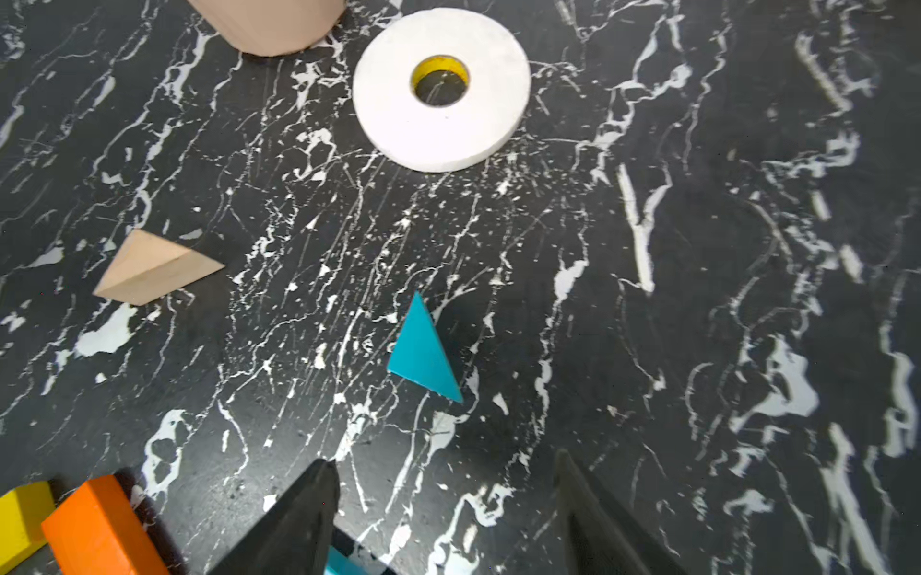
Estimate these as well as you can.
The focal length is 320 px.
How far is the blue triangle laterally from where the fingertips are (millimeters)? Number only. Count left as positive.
16

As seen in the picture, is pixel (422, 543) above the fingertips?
Nope.

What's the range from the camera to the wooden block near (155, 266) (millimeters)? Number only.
182

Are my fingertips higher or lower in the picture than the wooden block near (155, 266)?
Lower.

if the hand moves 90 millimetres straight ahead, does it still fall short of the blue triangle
Nope.

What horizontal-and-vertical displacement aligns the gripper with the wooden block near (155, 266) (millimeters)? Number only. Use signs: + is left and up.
167, 18

